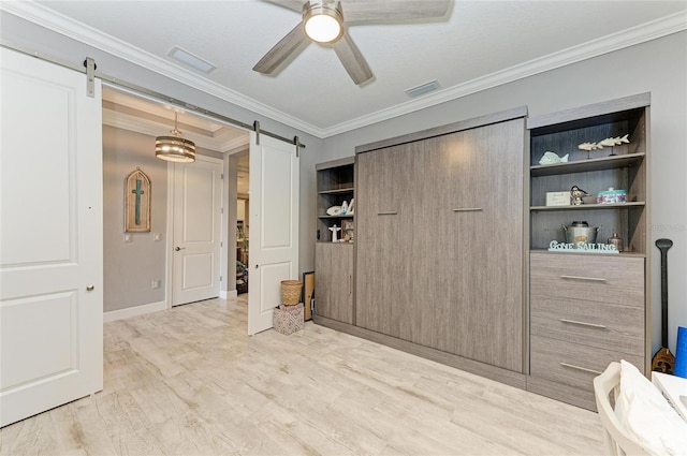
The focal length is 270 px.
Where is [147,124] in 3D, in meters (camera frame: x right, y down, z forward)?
(-2.88, -1.52, 4.01)

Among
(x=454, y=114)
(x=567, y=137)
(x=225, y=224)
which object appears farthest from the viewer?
(x=225, y=224)

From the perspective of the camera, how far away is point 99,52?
2156 millimetres

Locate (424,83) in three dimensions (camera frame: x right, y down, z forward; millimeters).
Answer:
(841, -1503, 2826)

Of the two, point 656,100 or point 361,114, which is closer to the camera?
point 656,100

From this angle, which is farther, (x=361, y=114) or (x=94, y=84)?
(x=361, y=114)

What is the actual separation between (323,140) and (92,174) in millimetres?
2935

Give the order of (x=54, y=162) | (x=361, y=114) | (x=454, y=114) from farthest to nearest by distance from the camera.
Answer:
1. (x=361, y=114)
2. (x=454, y=114)
3. (x=54, y=162)

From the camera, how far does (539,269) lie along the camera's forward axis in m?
2.14

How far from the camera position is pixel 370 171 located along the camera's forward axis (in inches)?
124

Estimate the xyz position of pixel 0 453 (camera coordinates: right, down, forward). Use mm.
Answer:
(-1913, 1257, 1520)

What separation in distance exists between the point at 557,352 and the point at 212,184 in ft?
17.0

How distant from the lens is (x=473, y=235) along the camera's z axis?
7.99 feet

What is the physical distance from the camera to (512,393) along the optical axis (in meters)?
2.13

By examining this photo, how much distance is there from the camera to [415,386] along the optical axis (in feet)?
7.27

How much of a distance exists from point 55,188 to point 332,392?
250 cm

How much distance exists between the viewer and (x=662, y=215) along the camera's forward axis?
200 cm

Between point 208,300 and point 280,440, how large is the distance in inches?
147

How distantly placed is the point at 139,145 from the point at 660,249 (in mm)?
5829

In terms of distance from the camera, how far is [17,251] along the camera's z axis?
1.78 m

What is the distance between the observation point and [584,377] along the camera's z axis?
1.94 metres

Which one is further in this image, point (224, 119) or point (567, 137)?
point (224, 119)

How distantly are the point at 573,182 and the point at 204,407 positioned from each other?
3.39 m
